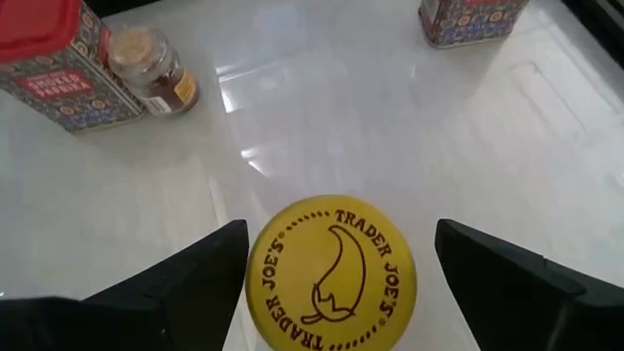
<question>From the camera, how far is the surface at (292, 72) (millimeters)? Digits only.</question>
<answer>260</answer>
<question>depth from camera for the surface at (200, 170)
Give it in millimeters. Digits only.</question>
<answer>234</answer>
<question>If you stretched a string from the surface at (34, 118) straight to the surface at (200, 170), how long would it be (millimeters)? Digits only.</question>
<answer>158</answer>
<question>need distance the surface at (292, 72) to the surface at (343, 232)
Give it in millimeters. Digits only.</question>
<answer>201</answer>
<question>How far is the surface at (429, 14) from where the picture was taken (millimeters)? Digits only.</question>
<answer>245</answer>
<question>What distance is the surface at (285, 40) from the camera at (millimeters)? Digits only.</question>
<answer>274</answer>
<question>How far is the surface at (343, 232) from where the picture was taken (millimeters)? Digits only.</question>
<answer>86</answer>
